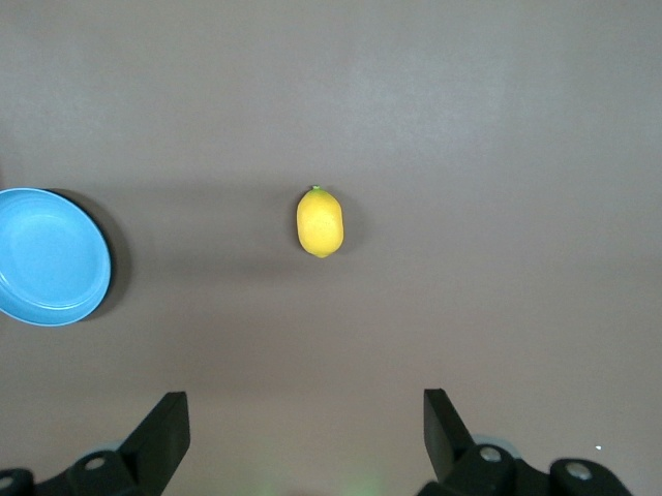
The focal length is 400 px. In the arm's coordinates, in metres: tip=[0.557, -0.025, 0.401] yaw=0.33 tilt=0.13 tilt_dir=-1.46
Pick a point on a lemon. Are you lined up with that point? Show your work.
Lemon: at (321, 229)
Going straight down, the gripper lands at: (329, 230)
Offset right in the image ~ -0.010 m
Offset up in the image ~ 0.000 m
Image right, in the arm's axes = (cos(yaw), sin(yaw)) = (cos(0.33), sin(0.33)) = (0.946, 0.324)
Image up, in the arm's axes = (-sin(yaw), cos(yaw)) = (-0.324, 0.946)
Move = offset right * image right + offset up * image up = -0.010 * (0.946, 0.324) + 0.000 * (-0.324, 0.946) = (-0.009, -0.003) m
New position = tip + move = (0.557, -0.025) + (-0.009, -0.003) = (0.548, -0.028) m
Distance to move = sqrt((-0.009)**2 + (-0.003)**2) = 0.009 m
Lined up (within 0.02 m)? 0.009 < 0.02, so yes
